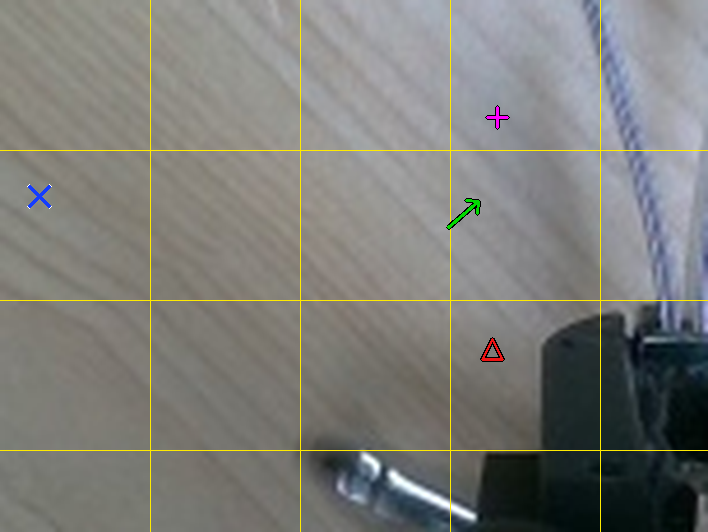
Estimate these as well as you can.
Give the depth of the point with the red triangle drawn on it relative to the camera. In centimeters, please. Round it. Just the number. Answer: 13
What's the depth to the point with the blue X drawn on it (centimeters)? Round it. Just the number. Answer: 15
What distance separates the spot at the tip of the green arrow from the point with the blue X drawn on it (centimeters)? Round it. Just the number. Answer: 6
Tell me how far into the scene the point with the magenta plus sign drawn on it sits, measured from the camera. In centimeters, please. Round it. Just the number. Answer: 14
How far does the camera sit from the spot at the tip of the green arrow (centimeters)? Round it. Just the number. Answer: 13
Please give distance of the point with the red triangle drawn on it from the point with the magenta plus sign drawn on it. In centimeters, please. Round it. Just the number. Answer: 3
